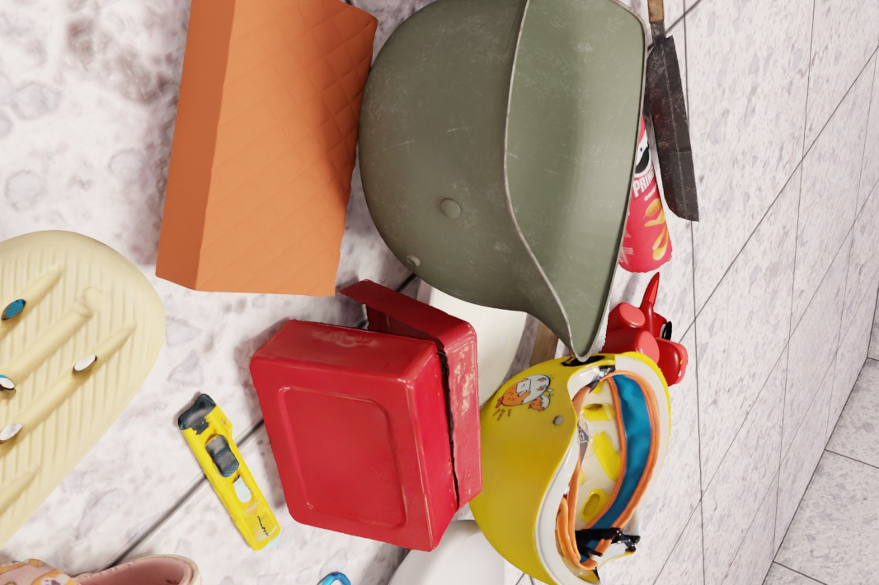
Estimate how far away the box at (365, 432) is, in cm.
53.4
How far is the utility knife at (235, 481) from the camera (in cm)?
52.4
